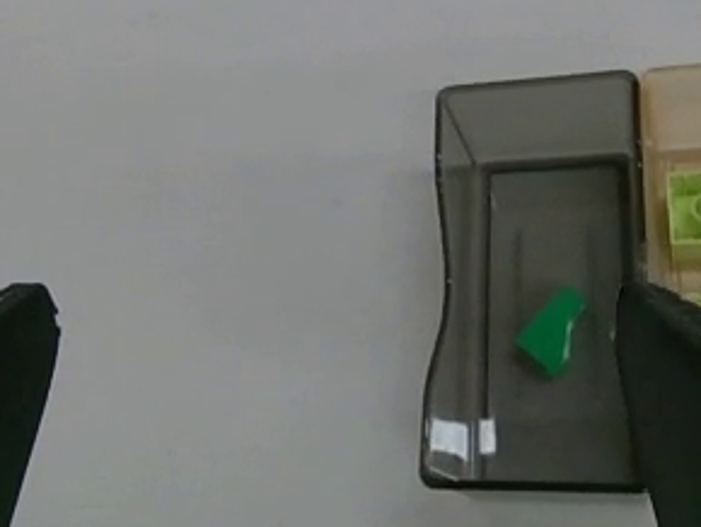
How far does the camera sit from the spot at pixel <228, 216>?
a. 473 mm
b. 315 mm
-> a.
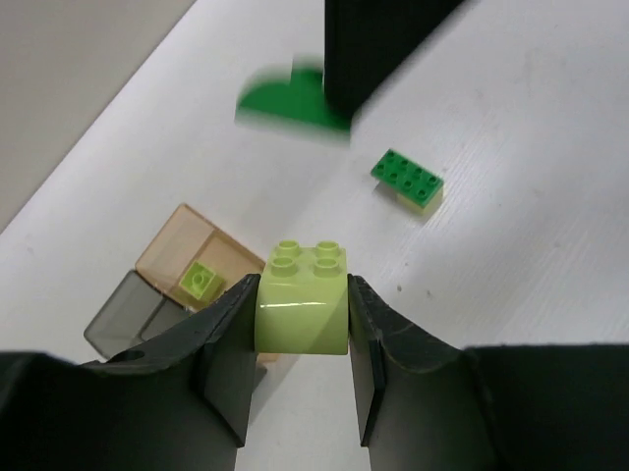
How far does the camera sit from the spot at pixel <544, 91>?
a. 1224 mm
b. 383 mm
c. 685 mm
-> b.
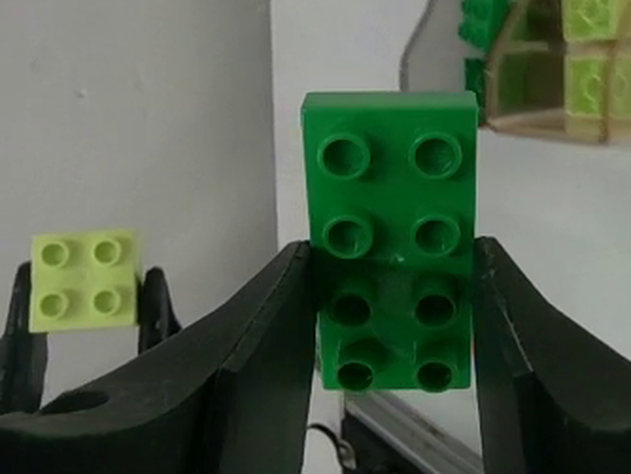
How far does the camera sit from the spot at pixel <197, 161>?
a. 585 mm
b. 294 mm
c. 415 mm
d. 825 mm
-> d.
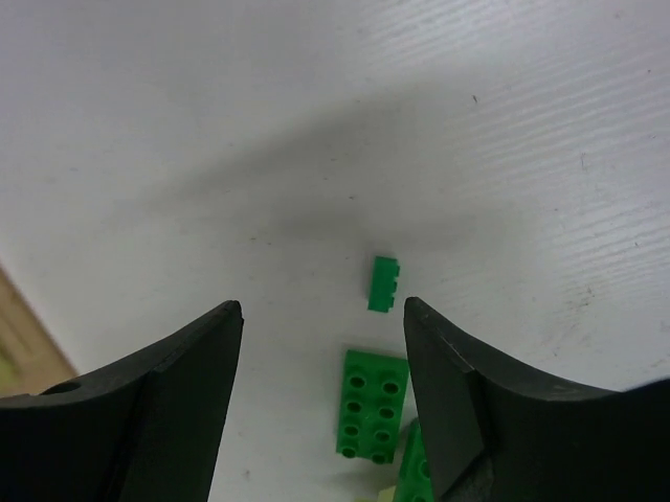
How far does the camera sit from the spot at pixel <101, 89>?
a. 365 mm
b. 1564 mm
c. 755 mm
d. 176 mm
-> d.
